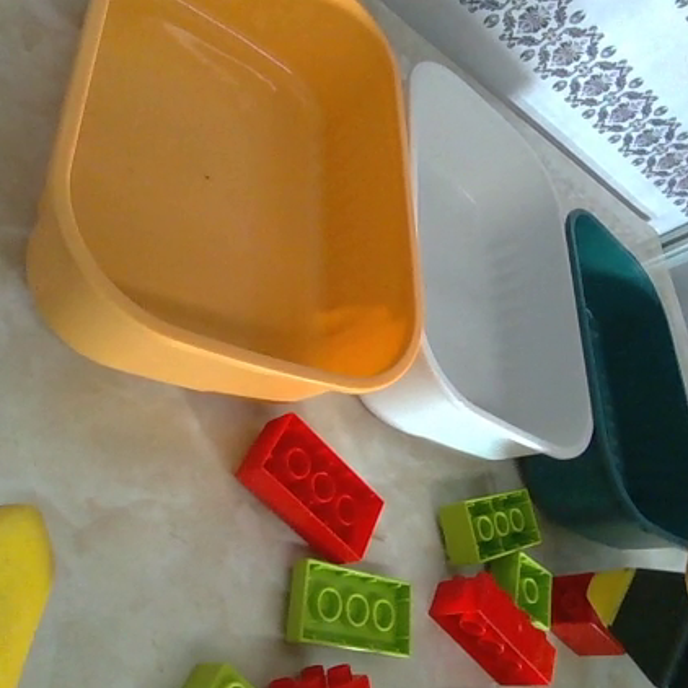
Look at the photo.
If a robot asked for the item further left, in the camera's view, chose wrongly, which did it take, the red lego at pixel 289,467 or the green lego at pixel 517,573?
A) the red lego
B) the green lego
B
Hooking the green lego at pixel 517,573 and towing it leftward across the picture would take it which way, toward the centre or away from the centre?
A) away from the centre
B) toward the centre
B
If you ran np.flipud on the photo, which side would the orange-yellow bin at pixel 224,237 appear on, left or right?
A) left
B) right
A
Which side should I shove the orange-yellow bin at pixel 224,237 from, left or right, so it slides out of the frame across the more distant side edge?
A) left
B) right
A
